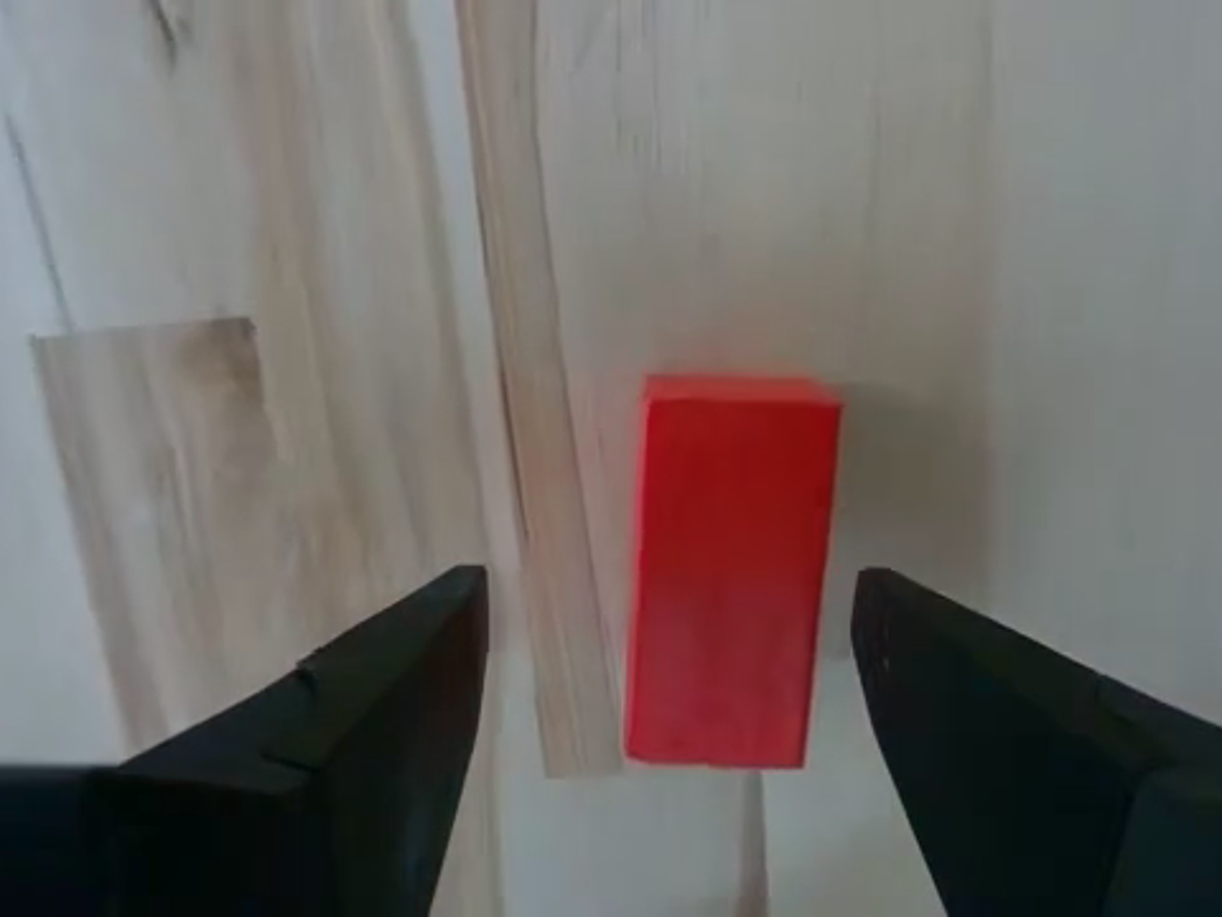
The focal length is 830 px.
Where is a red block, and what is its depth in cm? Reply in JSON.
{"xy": [739, 449], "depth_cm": 12.2}
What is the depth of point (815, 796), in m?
0.167
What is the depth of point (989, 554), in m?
0.155
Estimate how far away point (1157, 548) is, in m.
0.153
